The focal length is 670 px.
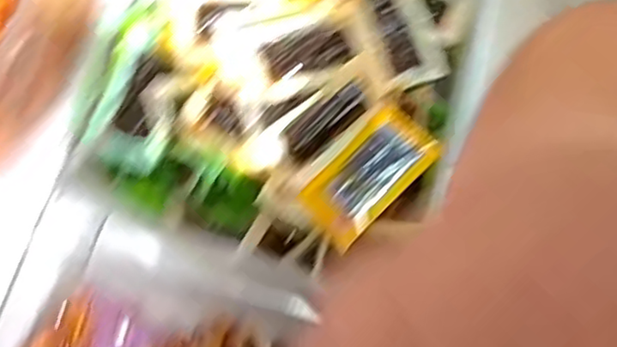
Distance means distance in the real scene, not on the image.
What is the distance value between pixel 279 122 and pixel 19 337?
27.5 cm

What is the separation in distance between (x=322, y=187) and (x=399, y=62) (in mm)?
122

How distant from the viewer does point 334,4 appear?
526 mm

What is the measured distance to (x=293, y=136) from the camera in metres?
0.496

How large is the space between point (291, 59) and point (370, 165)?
0.330ft

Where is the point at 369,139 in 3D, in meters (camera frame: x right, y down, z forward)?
(0.046, -0.027, 0.510)

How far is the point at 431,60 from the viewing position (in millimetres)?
544

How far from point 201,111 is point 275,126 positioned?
6.0 cm

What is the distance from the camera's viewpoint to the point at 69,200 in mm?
519

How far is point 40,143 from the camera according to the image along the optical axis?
1.855 ft

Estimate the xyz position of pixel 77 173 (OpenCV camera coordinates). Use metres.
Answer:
(-0.181, -0.001, 0.519)

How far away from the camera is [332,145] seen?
50.7 cm

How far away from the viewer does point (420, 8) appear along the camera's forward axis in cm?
55.3

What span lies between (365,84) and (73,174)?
23.9 centimetres

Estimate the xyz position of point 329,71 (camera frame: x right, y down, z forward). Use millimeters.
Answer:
(16, -80, 511)

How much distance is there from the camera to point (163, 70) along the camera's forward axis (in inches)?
20.25

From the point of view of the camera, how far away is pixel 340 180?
0.506m

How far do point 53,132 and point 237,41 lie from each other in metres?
0.192
